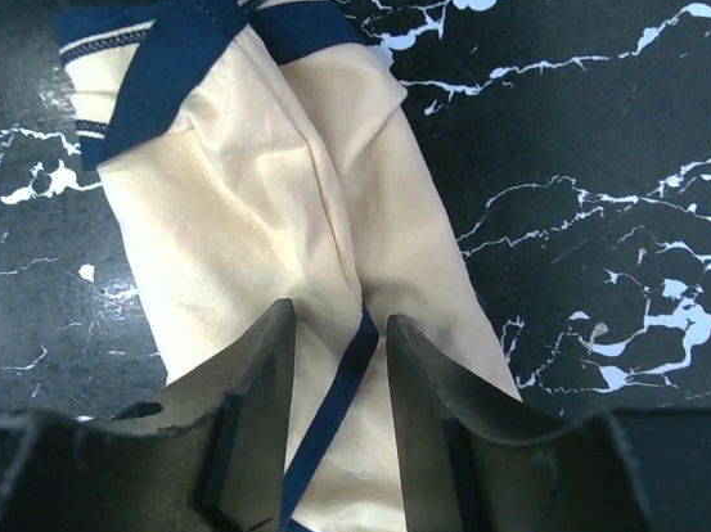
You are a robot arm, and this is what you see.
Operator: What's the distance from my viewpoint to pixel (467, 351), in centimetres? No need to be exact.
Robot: approx. 15 cm
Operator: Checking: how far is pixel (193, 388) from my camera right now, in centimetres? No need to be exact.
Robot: approx. 9 cm
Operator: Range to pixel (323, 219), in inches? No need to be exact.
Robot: approx. 5 in
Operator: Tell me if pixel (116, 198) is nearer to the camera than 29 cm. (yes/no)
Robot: yes
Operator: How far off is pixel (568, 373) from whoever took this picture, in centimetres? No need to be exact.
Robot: approx. 17 cm
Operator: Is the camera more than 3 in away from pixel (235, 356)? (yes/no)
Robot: yes
